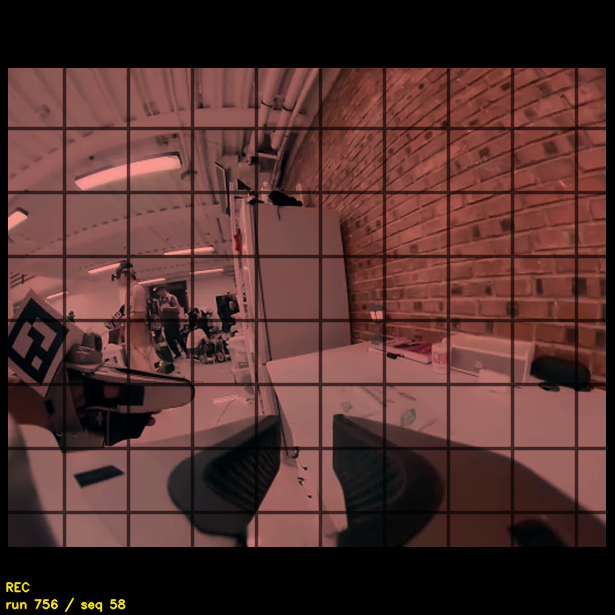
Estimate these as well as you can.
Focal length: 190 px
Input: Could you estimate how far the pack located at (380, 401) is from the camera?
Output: The estimated depth of the pack located at (380, 401) from the camera is 0.296 m.
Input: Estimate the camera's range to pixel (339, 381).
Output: The distance between the camera and pixel (339, 381) comes out to 0.493 m.
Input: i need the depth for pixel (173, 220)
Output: Measured from the camera, pixel (173, 220) is 2.839 m away.
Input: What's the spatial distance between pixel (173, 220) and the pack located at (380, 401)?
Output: A string stretched from pixel (173, 220) to the pack located at (380, 401) would measure 4.030 m.
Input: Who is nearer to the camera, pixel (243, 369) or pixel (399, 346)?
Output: Between pixel (243, 369) and pixel (399, 346), the one closer to the camera is pixel (399, 346).
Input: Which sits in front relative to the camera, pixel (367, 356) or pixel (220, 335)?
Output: Between pixel (367, 356) and pixel (220, 335), the one that comes first in depth is pixel (367, 356).
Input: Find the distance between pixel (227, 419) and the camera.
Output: From the lens, pixel (227, 419) is about 1.449 m away.
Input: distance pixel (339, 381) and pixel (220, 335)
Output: A straight line from pixel (339, 381) to pixel (220, 335) would be 3.586 m long.
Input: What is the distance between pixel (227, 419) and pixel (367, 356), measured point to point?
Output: A straight line from pixel (227, 419) to pixel (367, 356) would be 1.494 m long.
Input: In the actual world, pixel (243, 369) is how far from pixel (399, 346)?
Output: As the crow flies, pixel (243, 369) to pixel (399, 346) is 1.289 m.
